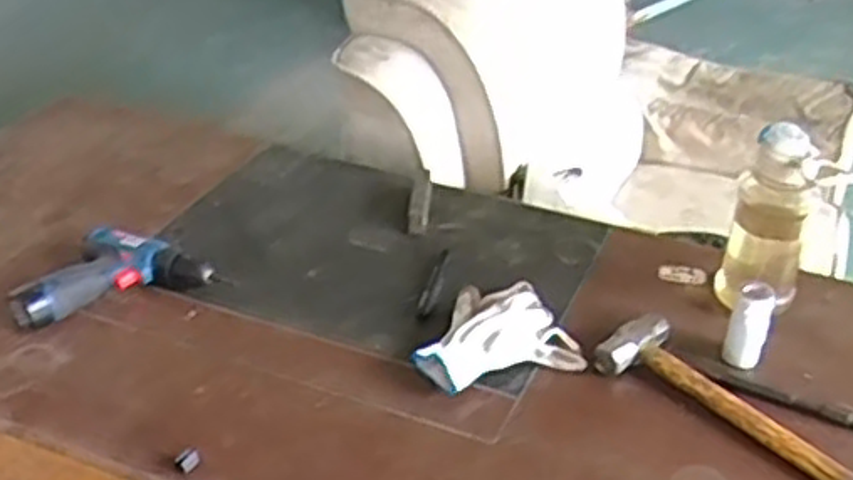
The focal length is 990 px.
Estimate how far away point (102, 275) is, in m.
1.168
